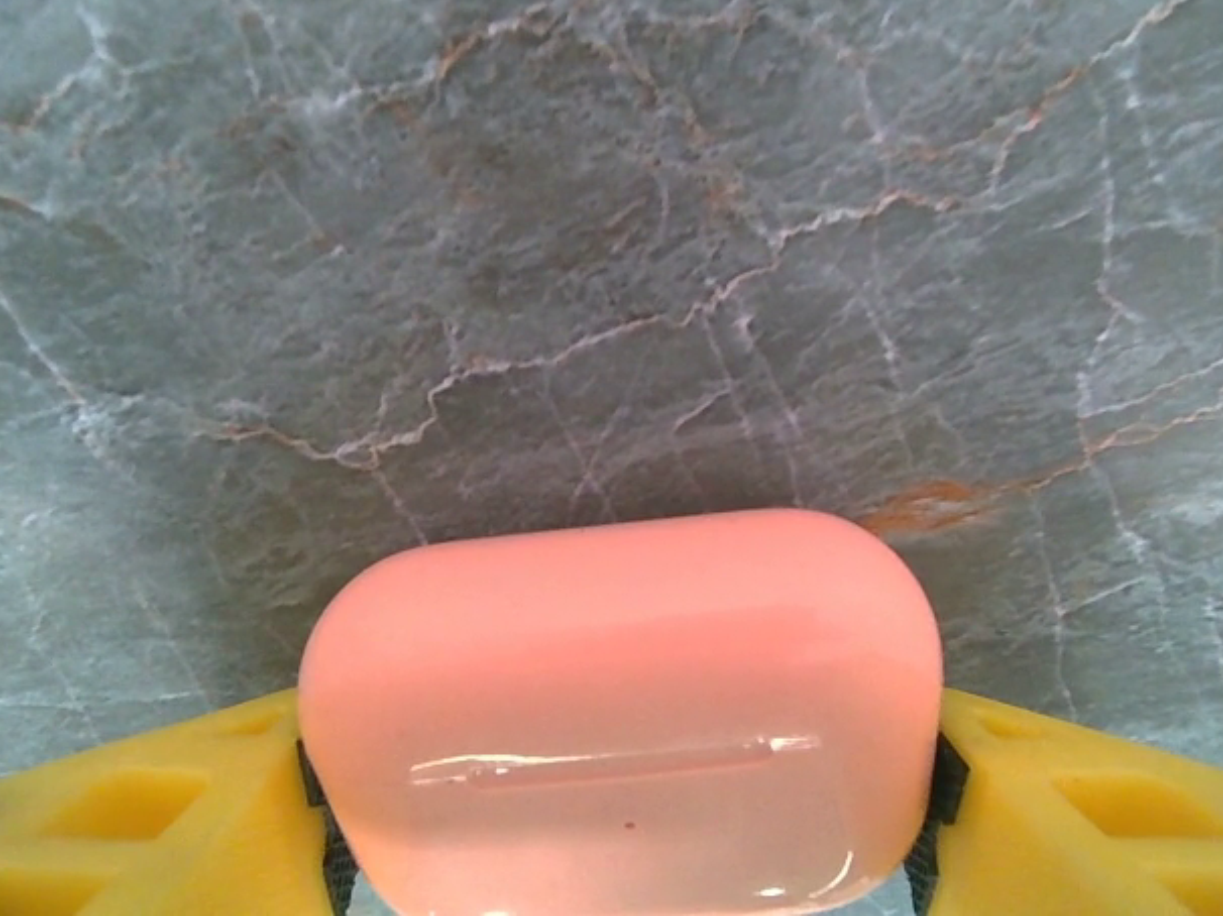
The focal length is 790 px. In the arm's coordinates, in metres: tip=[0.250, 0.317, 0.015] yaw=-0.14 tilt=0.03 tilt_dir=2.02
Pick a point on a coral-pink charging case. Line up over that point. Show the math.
Coral-pink charging case: pixel (673, 715)
Where the gripper would land: (632, 721)
Offset right in the picture ≈ 0.004 m
Offset up in the picture ≈ 0.020 m
Picture right, in the arm's axes = (cos(yaw), sin(yaw)) = (cos(-0.14), sin(-0.14)) = (0.990, -0.140)
Picture up, in the arm's axes = (-sin(yaw), cos(yaw)) = (0.140, 0.990)
Move = offset right × picture right + offset up × picture up = 0.004 × (0.990, -0.140) + 0.020 × (0.140, 0.990) = (0.007, 0.019) m
Goal = tip + move = (0.250, 0.317) + (0.007, 0.019) = (0.257, 0.336) m
Distance to move = √(0.007² + 0.019²) = 0.02025 m
Lined up before moving (within 0.02 m)? 0.02025 ≥ 0.02, so no
